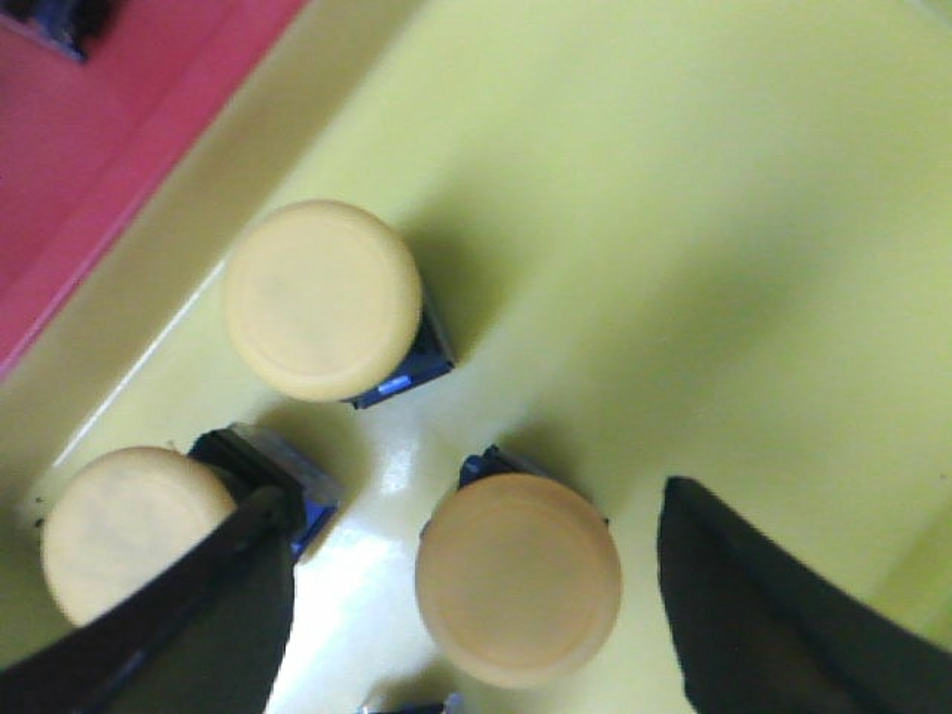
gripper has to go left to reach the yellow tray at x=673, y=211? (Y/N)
N

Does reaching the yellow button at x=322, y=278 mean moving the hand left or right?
left

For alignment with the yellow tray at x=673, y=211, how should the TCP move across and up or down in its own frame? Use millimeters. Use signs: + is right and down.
54, -32

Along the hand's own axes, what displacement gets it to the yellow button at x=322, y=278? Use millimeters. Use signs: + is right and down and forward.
-31, -33, 34

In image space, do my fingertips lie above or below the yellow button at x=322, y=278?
below

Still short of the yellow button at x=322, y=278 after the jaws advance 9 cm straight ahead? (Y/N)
N

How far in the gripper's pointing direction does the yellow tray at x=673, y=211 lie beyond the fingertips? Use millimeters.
111

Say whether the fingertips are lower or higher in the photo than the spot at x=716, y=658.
higher

